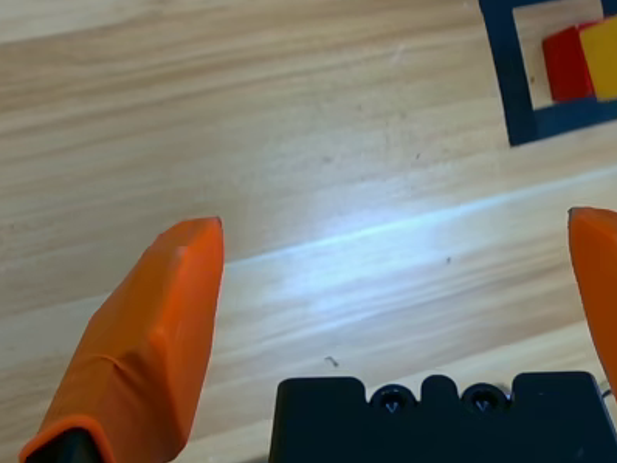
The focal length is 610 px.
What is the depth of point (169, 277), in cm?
11.1
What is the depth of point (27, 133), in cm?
31.6
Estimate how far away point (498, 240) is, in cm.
37.4
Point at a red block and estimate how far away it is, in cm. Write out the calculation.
Pixel: (566, 64)
Edges: (570, 28), (570, 99)
Apparent size = 99 - 28 = 71 px
Actual size ≈ 4.2 cm
Depth = focal length · actual size / apparent size = 610 · 4.2 / 71 = 36.1 cm
